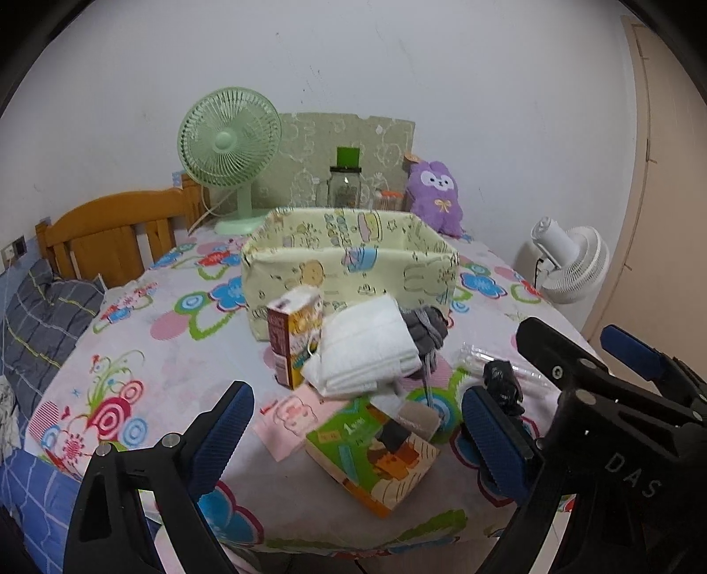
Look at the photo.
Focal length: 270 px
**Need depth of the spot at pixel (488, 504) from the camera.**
roughly 5.2 inches

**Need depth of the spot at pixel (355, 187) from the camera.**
roughly 22.1 inches

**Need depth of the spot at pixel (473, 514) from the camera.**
roughly 5.1 inches

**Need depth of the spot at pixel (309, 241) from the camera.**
roughly 13.8 inches

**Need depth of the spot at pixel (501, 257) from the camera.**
roughly 32.9 inches

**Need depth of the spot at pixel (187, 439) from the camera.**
roughly 2.6 inches

